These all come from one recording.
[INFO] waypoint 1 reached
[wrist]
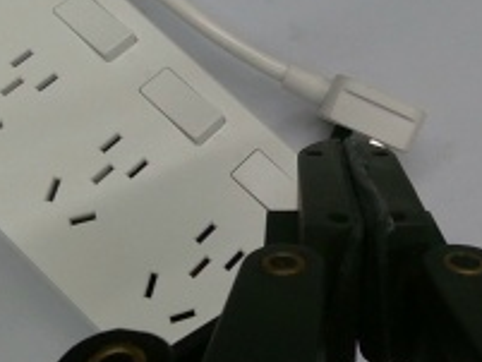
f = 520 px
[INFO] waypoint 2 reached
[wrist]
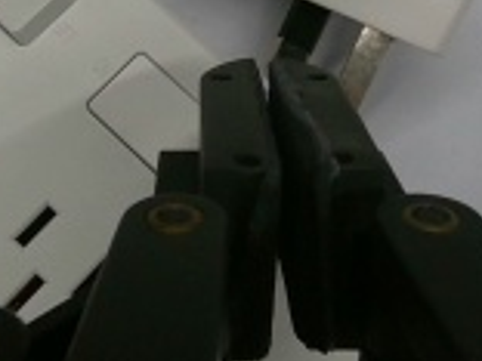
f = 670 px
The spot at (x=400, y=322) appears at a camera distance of 7.0 cm.
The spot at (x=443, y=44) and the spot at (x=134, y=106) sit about 5.5 cm from each other.
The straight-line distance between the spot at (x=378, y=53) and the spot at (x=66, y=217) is 6.6 cm.
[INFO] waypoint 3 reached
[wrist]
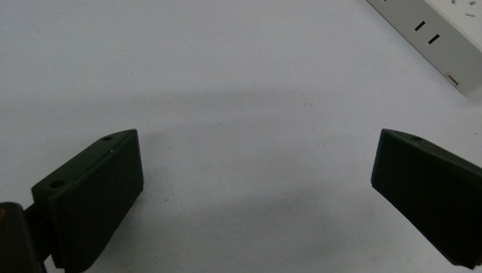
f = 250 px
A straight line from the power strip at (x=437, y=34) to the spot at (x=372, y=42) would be 4.0 cm long.
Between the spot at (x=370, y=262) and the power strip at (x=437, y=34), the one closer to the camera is the spot at (x=370, y=262).
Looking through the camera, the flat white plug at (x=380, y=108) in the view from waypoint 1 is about 17.6 cm away.
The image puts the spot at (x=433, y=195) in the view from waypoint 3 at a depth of 7.2 cm.
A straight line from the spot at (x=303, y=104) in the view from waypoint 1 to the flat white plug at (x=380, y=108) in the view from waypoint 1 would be 4.4 cm long.
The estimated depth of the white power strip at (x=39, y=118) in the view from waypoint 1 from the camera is 18.1 cm.
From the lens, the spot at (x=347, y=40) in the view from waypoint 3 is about 16.4 cm away.
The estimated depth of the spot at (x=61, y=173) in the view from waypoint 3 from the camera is 6.1 cm.
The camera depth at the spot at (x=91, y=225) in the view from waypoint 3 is 6.3 cm.
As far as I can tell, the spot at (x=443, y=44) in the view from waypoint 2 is 11.6 cm from the camera.
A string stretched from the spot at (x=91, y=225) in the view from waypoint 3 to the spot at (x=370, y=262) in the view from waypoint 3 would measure 10.9 cm.
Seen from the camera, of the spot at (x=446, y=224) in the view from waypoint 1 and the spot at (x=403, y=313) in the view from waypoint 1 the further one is the spot at (x=446, y=224) in the view from waypoint 1.
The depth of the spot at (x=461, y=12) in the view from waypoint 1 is 23.0 cm.
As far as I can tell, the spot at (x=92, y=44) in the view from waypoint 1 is 19.0 cm from the camera.
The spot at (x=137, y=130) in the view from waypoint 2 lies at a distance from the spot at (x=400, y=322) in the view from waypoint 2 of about 5.8 cm.
